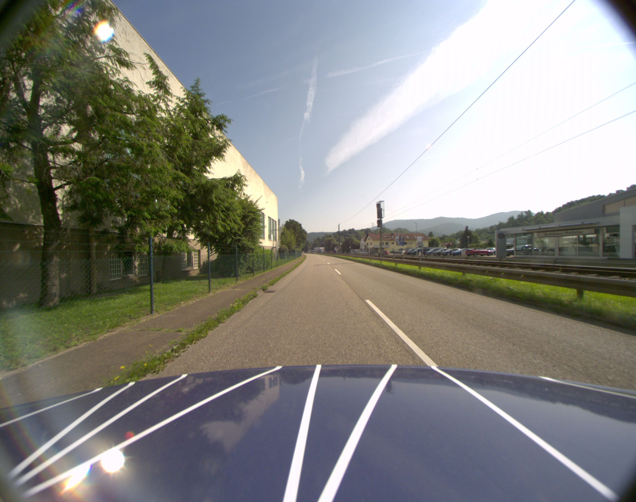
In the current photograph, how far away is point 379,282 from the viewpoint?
1082cm

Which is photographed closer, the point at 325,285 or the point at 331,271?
the point at 325,285

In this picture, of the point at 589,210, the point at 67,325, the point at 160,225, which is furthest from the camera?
the point at 589,210

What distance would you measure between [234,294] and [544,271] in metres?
13.9

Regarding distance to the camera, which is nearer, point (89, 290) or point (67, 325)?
point (67, 325)

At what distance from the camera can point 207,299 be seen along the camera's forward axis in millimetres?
7688

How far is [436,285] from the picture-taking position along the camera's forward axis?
9437 mm

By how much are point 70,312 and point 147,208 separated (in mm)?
3458

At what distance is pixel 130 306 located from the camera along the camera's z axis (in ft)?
21.2

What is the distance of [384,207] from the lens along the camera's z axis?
90.7ft

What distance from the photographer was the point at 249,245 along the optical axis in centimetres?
1253

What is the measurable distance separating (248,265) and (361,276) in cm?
692

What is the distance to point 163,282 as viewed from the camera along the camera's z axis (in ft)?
33.8

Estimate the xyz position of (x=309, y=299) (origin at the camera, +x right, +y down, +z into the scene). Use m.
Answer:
(-0.36, 1.61, 7.75)

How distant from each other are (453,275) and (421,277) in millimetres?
1499

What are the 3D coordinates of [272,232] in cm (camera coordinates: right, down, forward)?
(-824, -359, 3916)

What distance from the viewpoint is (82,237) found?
27.0ft

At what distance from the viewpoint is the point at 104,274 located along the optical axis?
356 inches

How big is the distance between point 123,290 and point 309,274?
10060mm

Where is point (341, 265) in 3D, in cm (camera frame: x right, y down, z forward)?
(227, 127, 2294)

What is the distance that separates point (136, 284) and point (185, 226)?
16.5 ft

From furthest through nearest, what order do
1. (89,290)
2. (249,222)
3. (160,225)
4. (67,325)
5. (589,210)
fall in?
(589,210) > (249,222) > (89,290) > (160,225) > (67,325)
